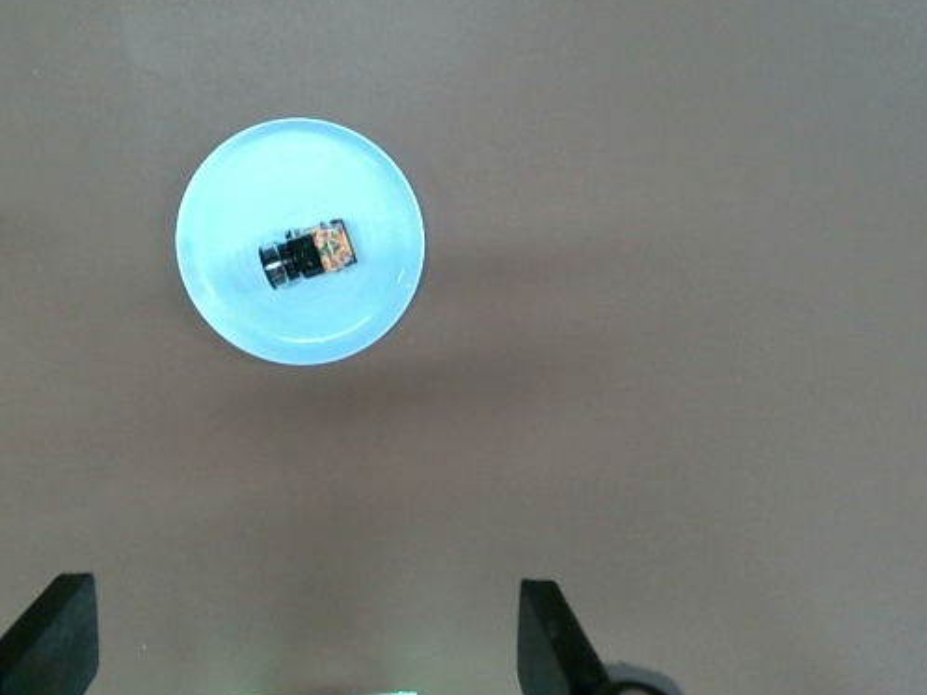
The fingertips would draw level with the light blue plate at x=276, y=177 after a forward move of 39.0 centimeters.
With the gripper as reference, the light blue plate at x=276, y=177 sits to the left.
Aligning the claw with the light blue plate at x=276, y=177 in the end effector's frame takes 4.9 centimeters left and 13.2 centimeters up.
